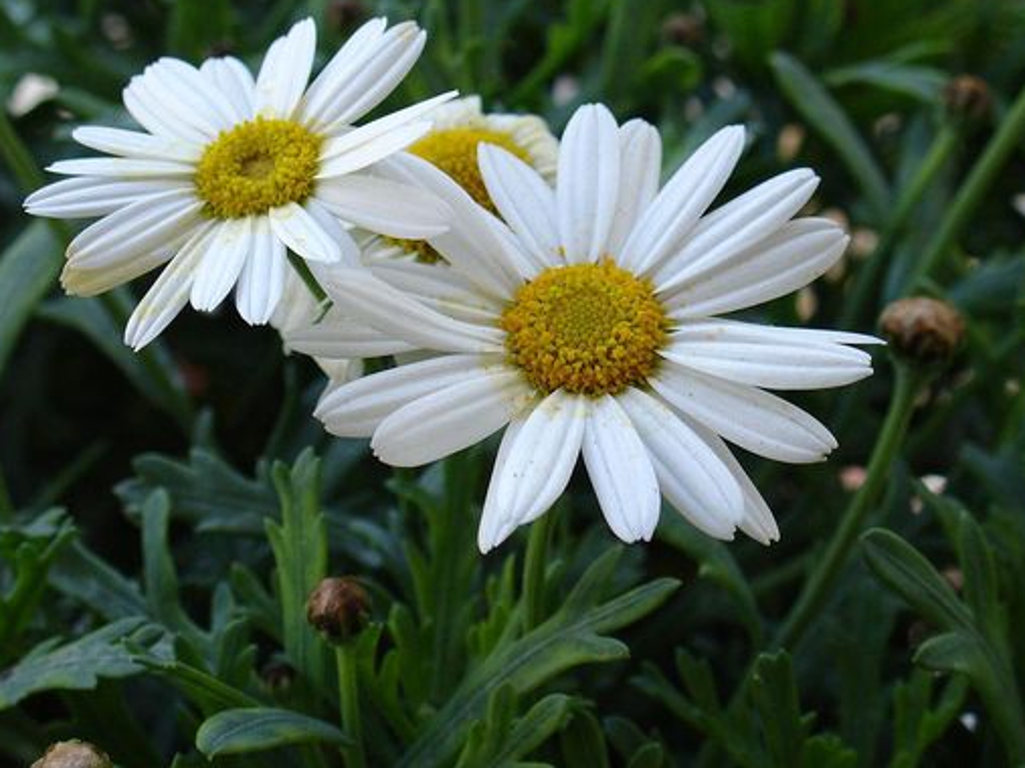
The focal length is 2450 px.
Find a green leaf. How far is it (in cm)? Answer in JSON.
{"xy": [7, 308], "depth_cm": 34.2}
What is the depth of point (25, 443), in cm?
38.8
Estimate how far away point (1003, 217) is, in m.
0.414
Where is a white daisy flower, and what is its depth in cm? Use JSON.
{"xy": [599, 332], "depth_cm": 24.1}
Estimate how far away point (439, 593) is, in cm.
28.8
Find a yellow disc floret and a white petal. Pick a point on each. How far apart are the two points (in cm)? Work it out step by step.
Yellow disc floret: at (585, 330), depth ≈ 24.0 cm
White petal: at (744, 415), depth ≈ 23.4 cm
Gap in the image plane ≈ 1.7 cm
Depth gap = 24.0 - 23.4 = 0.6 cm
Straight-line distance = √(gap in the image plane² + depth gap²) = √(1.7² + 0.6²) = 1.8 cm
